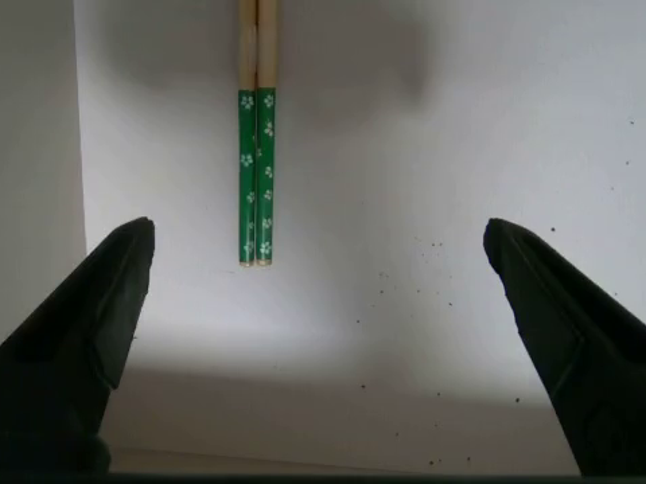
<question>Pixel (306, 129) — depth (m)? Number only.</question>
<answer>0.182</answer>
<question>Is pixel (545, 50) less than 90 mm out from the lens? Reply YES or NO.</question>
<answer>NO</answer>
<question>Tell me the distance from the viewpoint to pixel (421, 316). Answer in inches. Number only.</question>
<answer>8.7</answer>
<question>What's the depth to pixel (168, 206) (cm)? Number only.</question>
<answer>18.9</answer>
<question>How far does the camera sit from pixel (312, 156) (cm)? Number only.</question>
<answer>18.6</answer>
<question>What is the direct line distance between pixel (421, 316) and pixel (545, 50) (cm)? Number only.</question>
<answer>12.6</answer>
